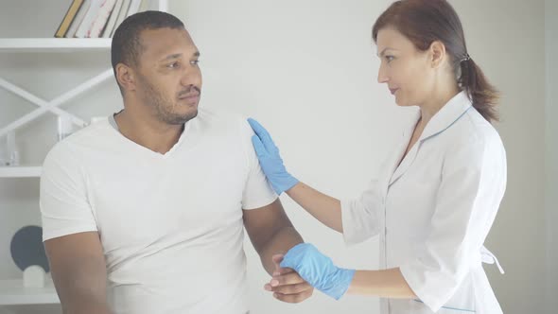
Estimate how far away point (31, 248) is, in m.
2.439
